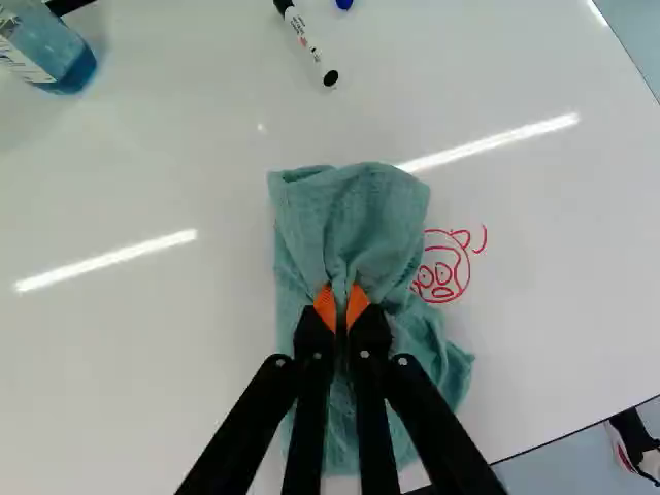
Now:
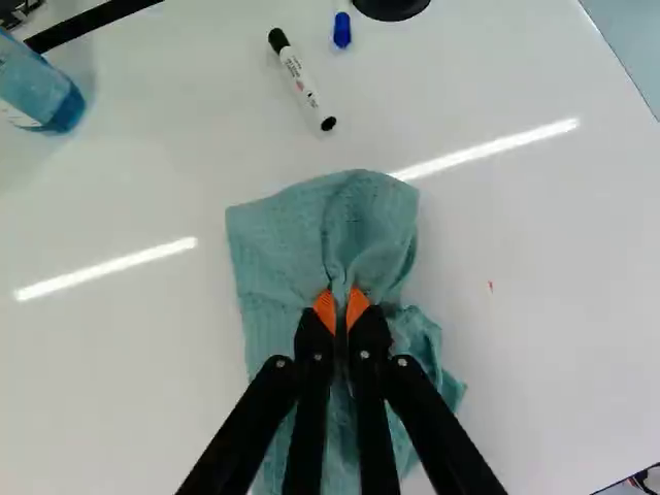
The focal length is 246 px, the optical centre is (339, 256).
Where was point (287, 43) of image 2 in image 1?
[291, 4]
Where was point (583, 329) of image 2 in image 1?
[573, 272]
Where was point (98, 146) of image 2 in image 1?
[109, 102]
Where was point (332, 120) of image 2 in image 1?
[334, 74]
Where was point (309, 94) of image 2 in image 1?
[313, 49]
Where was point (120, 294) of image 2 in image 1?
[129, 239]
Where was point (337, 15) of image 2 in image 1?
out of view
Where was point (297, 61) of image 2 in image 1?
[301, 19]
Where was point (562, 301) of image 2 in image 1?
[553, 246]
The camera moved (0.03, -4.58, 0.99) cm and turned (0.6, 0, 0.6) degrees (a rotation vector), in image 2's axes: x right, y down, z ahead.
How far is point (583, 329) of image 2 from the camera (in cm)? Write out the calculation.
Match in image 1: (573, 272)
Lens distortion: small
Without the rotation = (573, 272) rotated by (-0.6, 0, -0.6) degrees = (573, 272)
Shift in y = 272 − 329 = -57 px
Pixels from centre = 272 − 256 = 16 px
Depth = (focal length × move down − pixels from centre × move ahead) / shift = (246 × (-4.58) − 16 × 0.99) / (-57) = (-1126.68 − 15.84) / (-57) = -1142.52 / (-57) = 20.0 cm
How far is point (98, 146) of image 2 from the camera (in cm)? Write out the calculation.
Match in image 1: (109, 102)
Lens distortion: too large to triangulate
Estimated depth ≈ 24.5 cm
